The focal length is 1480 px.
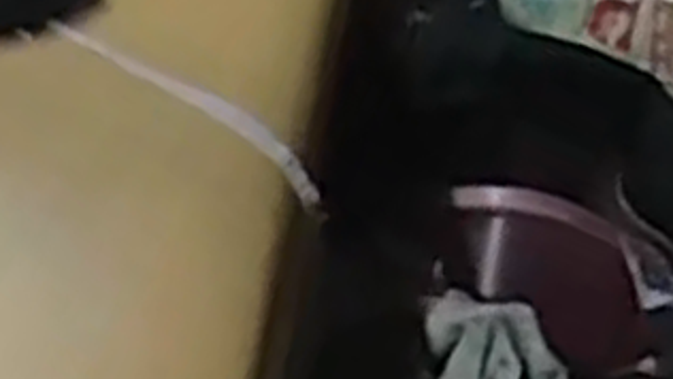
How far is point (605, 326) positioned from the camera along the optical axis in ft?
2.093

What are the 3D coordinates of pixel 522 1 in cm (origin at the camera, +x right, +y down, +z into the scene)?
(7.9, -8.1, 64.6)

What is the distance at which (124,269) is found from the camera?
422 mm

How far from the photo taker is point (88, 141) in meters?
0.460

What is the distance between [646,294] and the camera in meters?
0.620

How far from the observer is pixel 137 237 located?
1.418 feet

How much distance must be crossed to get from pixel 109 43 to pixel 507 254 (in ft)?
0.686

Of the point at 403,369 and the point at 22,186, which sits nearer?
the point at 22,186

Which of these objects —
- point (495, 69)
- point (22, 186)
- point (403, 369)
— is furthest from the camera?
point (495, 69)

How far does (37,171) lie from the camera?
17.55 inches

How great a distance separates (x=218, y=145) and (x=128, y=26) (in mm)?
78

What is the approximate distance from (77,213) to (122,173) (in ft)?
0.075

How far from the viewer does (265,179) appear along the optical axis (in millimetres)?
461

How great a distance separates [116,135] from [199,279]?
2.67 inches

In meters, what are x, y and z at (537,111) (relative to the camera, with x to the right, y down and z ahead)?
(0.080, -0.031, 0.606)

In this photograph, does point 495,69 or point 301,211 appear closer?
point 301,211

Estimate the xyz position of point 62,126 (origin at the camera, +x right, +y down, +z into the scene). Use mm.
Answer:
(-86, -20, 463)

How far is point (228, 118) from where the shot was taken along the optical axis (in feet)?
1.583

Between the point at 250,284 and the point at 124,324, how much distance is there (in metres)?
0.041

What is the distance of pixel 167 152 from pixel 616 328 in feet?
0.835

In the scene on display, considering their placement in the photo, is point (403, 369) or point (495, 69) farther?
point (495, 69)

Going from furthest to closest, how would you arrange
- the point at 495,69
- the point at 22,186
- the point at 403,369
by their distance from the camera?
the point at 495,69 → the point at 403,369 → the point at 22,186

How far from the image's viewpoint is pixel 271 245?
44.3 centimetres
